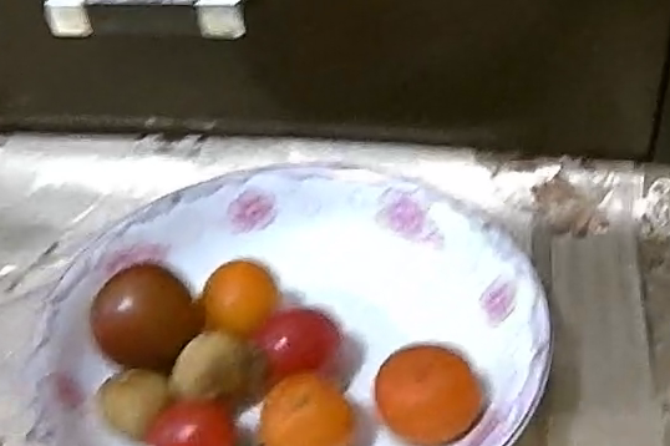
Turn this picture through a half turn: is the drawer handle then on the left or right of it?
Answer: right
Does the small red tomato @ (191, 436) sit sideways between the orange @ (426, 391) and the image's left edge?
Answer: yes
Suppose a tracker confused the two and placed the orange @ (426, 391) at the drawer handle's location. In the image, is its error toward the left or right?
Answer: left
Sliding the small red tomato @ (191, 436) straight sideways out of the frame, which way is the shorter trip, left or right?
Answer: left
